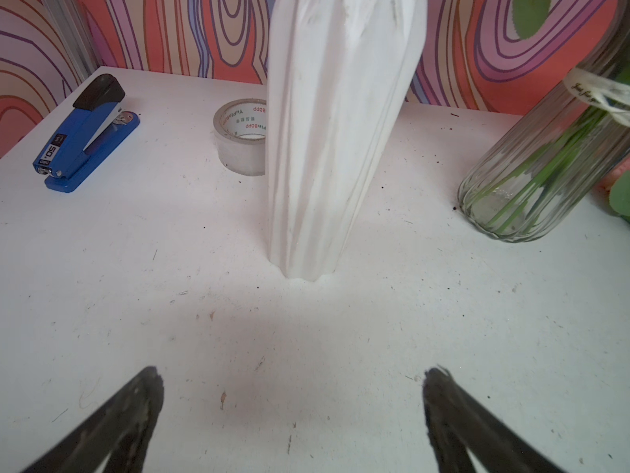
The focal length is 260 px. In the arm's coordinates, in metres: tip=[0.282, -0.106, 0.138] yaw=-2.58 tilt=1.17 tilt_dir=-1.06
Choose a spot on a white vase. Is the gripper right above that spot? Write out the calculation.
White vase: pixel (344, 46)
Spot straight below the gripper: (266, 425)
Gap right in the picture ≈ 0.016 m
Gap up in the picture ≈ 0.104 m
Picture right, in the arm's axes = (cos(yaw), sin(yaw)) = (cos(-2.58), sin(-2.58)) = (-0.846, -0.533)
Picture up, in the arm's axes = (-sin(yaw), cos(yaw)) = (0.533, -0.846)
Move = gap right · picture right + gap up · picture up = 0.016 · (-0.846, -0.533) + 0.104 · (0.533, -0.846) = (0.042, -0.097) m
Target = tip + move = (0.282, -0.106) + (0.042, -0.097) = (0.324, -0.203) m
Length of the move = √(0.042² + (-0.097)²) = 0.106 m
Lined up (within 0.02 m)? 0.106 ≥ 0.02, so no
